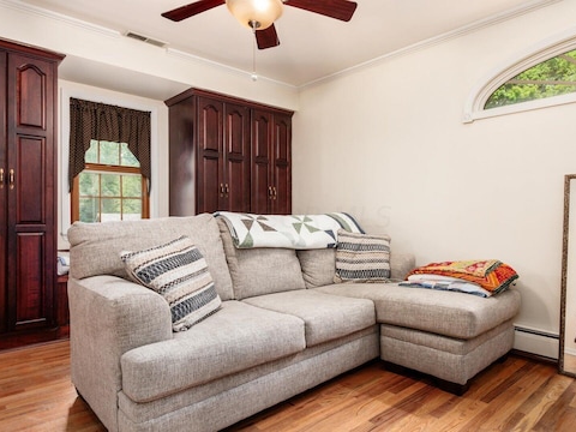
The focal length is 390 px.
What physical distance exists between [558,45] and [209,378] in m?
3.09

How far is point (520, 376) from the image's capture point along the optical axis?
2385mm

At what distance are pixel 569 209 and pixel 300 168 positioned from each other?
2900mm

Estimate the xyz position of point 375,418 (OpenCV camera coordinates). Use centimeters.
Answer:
(44, 101, 192)

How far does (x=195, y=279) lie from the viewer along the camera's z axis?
80.2 inches

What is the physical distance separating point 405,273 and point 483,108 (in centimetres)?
148

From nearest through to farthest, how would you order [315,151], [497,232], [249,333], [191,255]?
1. [249,333]
2. [191,255]
3. [497,232]
4. [315,151]

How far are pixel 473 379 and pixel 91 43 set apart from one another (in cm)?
382

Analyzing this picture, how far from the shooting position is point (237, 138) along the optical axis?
4.37 meters

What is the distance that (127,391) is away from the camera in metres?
1.54

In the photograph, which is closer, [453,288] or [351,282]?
[453,288]

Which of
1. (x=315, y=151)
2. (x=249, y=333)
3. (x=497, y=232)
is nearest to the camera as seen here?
(x=249, y=333)

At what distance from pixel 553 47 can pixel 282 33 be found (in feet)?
6.87

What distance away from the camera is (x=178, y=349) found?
1592 millimetres

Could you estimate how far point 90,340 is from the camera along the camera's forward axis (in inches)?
72.0

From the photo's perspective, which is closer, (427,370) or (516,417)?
(516,417)

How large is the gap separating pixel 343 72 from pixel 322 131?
68 centimetres

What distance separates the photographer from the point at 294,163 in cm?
483

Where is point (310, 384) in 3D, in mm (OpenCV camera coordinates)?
(126, 925, 2125)

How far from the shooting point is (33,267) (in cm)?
316

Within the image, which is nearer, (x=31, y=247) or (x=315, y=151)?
(x=31, y=247)

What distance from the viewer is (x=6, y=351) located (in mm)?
3035

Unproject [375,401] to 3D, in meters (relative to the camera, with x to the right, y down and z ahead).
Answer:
(0.48, 1.01, 2.10)
